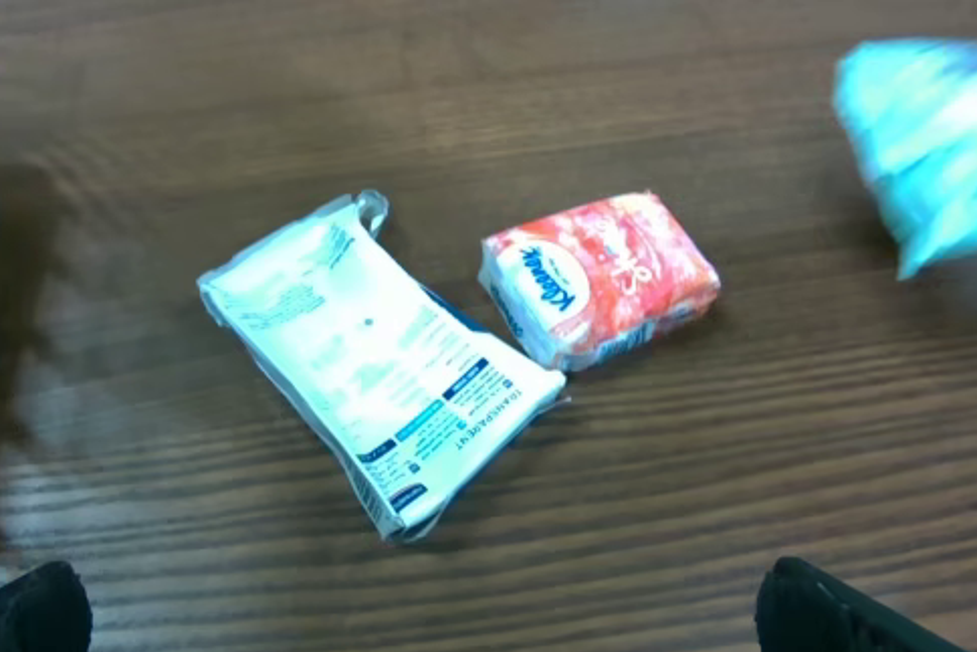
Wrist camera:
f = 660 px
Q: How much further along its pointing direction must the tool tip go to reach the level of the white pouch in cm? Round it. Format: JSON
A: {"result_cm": 12}
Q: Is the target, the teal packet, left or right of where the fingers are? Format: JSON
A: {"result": "right"}
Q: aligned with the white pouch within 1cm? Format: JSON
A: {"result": false}
